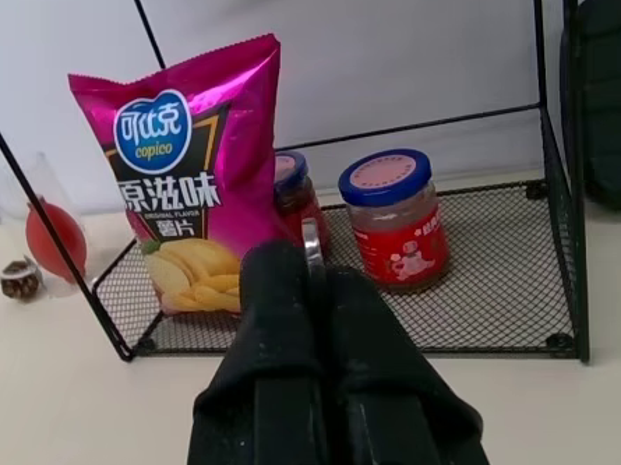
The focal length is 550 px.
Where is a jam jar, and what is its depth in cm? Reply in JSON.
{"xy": [388, 192], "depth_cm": 33.9}
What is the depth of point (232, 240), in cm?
33.4
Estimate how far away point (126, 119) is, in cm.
33.4
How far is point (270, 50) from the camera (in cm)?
31.0
